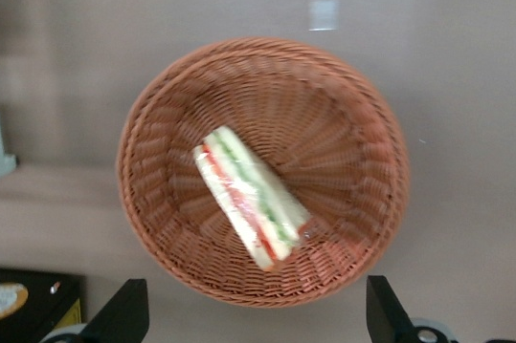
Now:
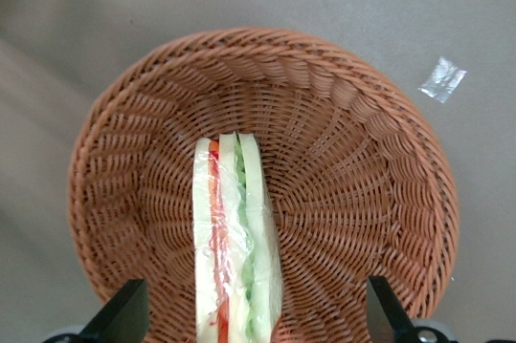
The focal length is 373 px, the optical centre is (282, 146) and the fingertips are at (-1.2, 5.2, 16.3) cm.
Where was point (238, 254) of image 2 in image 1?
[252, 199]
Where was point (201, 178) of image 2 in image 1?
[207, 169]
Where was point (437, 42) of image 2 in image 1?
out of view
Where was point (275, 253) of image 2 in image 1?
[279, 188]
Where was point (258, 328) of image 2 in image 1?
[286, 232]
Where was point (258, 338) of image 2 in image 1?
[289, 237]
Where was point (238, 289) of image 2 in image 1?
[261, 217]
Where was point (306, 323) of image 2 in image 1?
[343, 231]
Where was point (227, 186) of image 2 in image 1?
[226, 165]
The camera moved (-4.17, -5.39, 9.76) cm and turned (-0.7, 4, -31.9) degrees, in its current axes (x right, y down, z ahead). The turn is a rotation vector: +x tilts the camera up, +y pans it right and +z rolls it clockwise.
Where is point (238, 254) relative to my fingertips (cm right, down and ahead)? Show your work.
Match in image 1: (252, 199)
Lens distortion: small
With the camera's turn undone = (252, 199) rotated by (0.7, -4, 31.9) degrees = (204, 164)
Shift in y = 164 - 254 = -90 px
Pixels from centre = 164 - 146 = 18 px
Depth = (focal length * move down - pixels from centre * move ahead) / shift = (373 * (-5.39) - 18 * 9.76) / (-90) = (-2010.47 - 175.68) / (-90) = -2186.15 / (-90) = 24.3 cm
Right of the camera = (x - centre x) * depth / focal length = (238 - 282) * 24.3 / 373 = -2.9 cm
Down from the camera = (y - centre y) * depth / focal length = (254 - 146) * 24.3 / 373 = 7.0 cm
From the fingertips = (right, down, depth) - fingertips = (-2.9, 7.0, 24.3) - (-1.2, 5.2, 16.3) = (-1.7, 1.8, 8.0) cm
Would closing now pinch that exact spot? no
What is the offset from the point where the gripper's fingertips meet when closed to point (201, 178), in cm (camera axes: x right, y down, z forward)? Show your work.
Match in image 1: (207, 169)
Lens distortion: small
With the camera's turn undone = (207, 169) rotated by (0.7, -4, 31.9) degrees = (181, 114)
Shift in y = 114 - 178 = -64 px
Pixels from centre = 114 - 146 = -32 px
Depth = (focal length * move down - pixels from centre * move ahead) / shift = (373 * (-5.39) - (-32) * 9.76) / (-64) = (-2010.47 - (-312.32)) / (-64) = -1698.15 / (-64) = 26.5 cm
Right of the camera = (x - centre x) * depth / focal length = (201 - 282) * 26.5 / 373 = -5.8 cm
Down from the camera = (y - centre y) * depth / focal length = (178 - 146) * 26.5 / 373 = 2.3 cm
From the fingertips = (right, down, depth) - fingertips = (-5.8, 2.3, 26.5) - (-1.2, 5.2, 16.3) = (-4.6, -2.9, 10.2) cm
Would closing now pinch that exact spot? no
